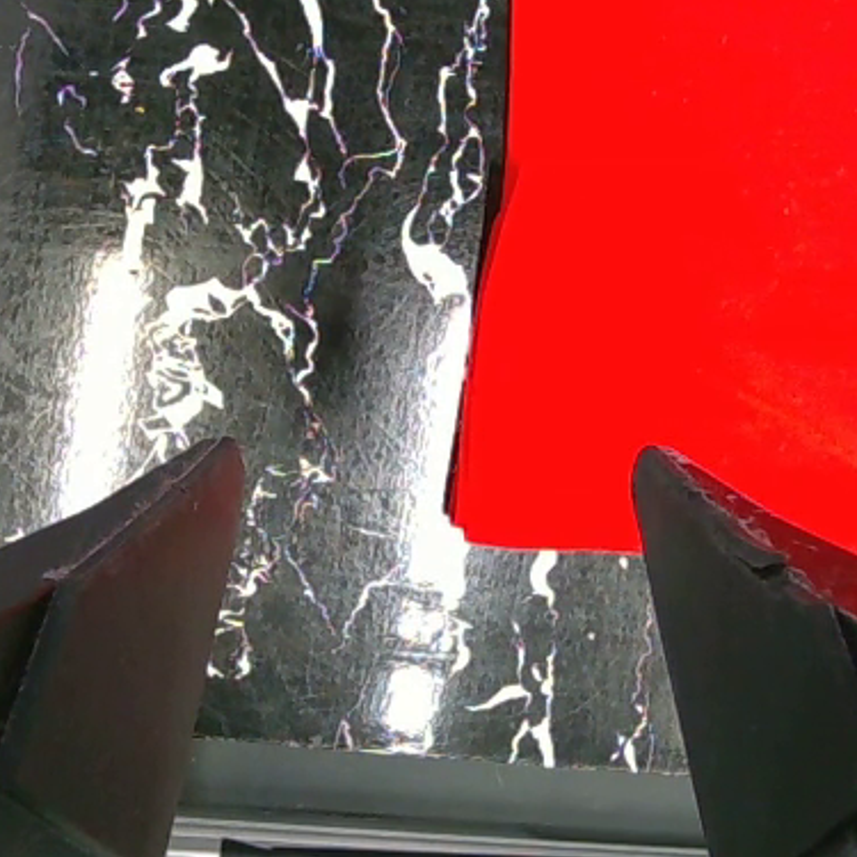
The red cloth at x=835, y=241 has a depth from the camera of 33.3 cm.
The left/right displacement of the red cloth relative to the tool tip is 14.6 cm to the right.
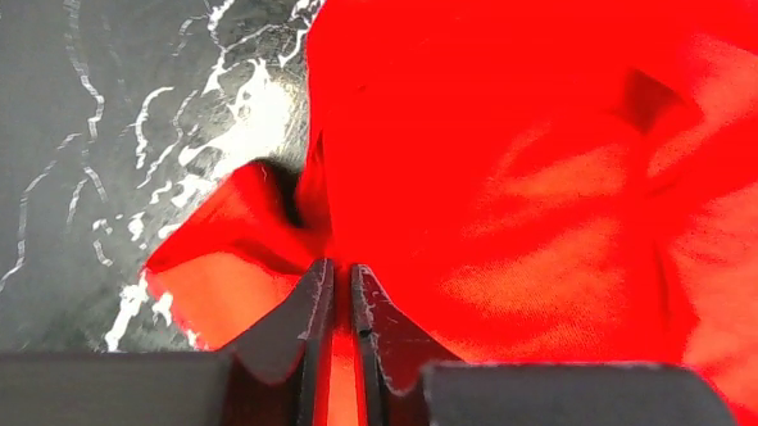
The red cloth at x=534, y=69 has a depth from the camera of 18.8 cm.
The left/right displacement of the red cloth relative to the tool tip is 7.1 cm to the right.
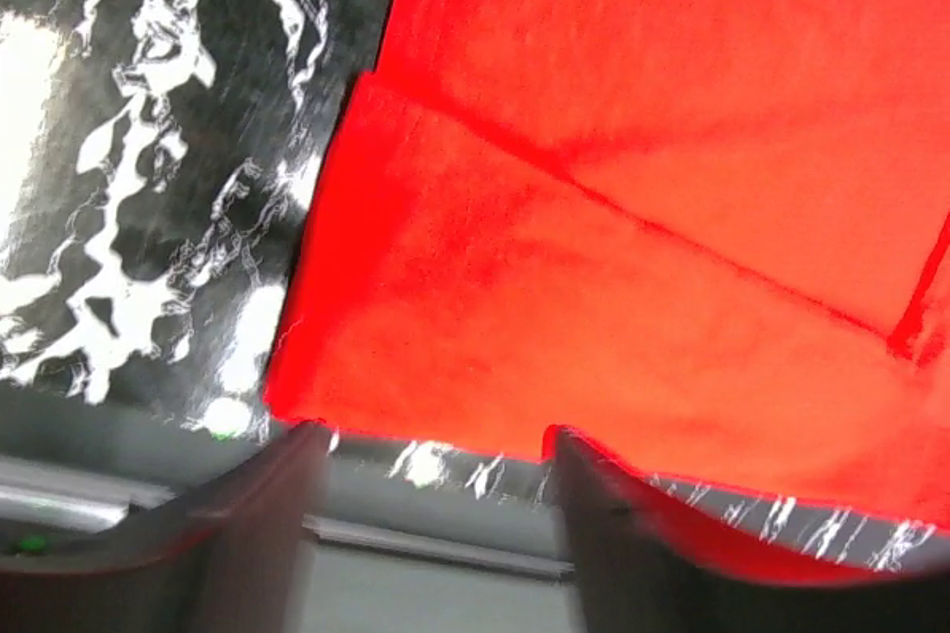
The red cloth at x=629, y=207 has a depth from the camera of 27.3 cm.
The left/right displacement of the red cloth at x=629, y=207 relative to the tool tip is 8.3 cm to the right.
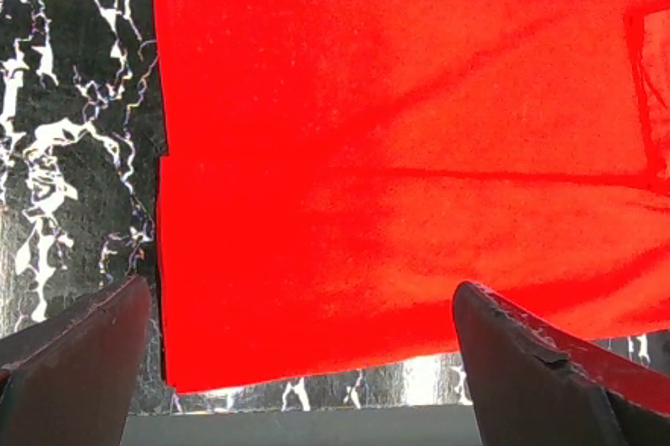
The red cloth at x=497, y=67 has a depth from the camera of 40.4 cm.
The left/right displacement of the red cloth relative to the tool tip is 12.9 cm to the right.
